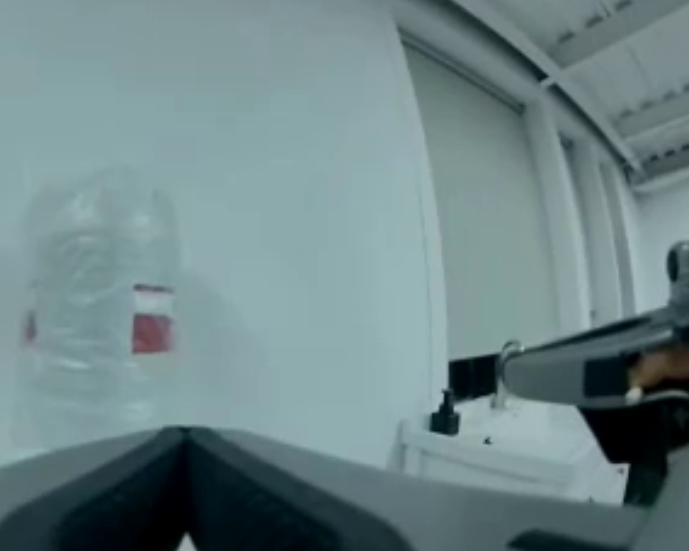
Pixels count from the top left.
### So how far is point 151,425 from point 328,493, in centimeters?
49.6

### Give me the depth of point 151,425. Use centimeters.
45.4

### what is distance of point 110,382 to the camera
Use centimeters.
40.5

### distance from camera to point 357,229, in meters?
1.133

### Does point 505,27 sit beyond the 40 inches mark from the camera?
yep

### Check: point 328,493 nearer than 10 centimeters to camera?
yep

